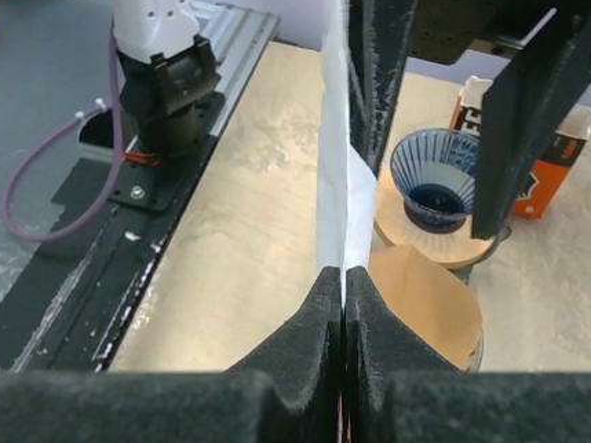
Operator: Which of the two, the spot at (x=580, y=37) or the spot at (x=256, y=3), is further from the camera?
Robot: the spot at (x=256, y=3)
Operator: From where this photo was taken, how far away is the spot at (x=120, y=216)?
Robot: 22.9 inches
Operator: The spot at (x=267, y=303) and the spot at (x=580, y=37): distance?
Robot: 16.1 inches
